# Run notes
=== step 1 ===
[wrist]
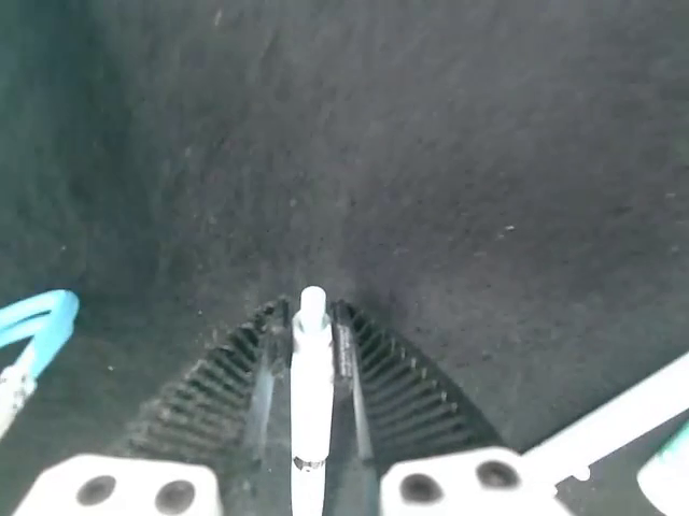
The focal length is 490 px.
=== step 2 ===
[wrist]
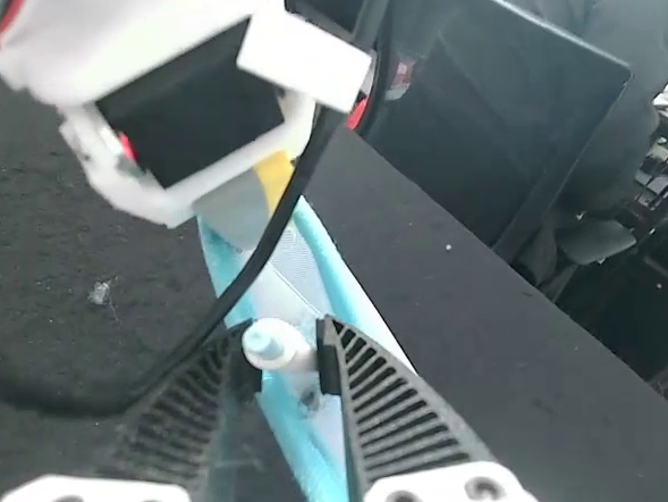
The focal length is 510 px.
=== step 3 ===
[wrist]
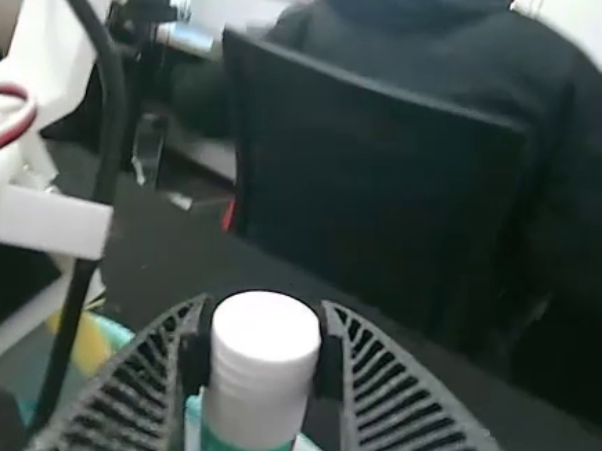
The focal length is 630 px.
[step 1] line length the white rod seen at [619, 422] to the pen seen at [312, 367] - 0.112 metres.
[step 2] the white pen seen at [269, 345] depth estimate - 0.114 metres.
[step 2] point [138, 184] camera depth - 0.101 metres.
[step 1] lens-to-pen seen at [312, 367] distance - 0.125 metres.
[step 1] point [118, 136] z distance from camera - 0.133 metres.
